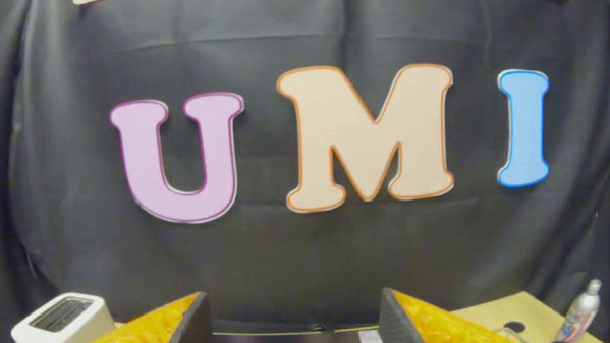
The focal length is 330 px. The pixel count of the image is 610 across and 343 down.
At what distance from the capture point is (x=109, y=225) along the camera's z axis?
26.43 inches

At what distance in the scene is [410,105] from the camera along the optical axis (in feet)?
2.05

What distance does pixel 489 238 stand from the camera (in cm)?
67.4

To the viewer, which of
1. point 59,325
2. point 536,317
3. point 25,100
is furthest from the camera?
point 25,100

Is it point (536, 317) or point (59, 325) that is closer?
point (59, 325)

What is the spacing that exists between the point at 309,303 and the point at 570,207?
73.1 centimetres

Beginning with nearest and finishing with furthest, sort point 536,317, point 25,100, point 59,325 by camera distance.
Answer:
point 59,325 → point 536,317 → point 25,100

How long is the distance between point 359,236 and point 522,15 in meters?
0.73

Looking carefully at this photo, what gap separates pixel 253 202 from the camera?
65.5 cm

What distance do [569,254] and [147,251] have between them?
112.2 cm

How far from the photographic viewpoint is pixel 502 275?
0.69 metres

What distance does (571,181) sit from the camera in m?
0.65

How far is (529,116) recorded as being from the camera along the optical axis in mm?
636

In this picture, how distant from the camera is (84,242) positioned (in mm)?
674

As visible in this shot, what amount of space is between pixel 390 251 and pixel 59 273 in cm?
85.5

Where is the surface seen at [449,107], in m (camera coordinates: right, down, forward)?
(0.299, -0.151, 0.632)

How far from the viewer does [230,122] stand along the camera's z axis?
63.4 cm

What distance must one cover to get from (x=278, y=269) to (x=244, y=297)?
118mm

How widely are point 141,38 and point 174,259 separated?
1.889 ft

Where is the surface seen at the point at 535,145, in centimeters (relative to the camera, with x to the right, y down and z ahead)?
(53.9, -7.0, 64.4)

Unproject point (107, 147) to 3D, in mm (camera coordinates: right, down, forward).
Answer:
(-442, -63, 653)

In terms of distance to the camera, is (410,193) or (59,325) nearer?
(59,325)
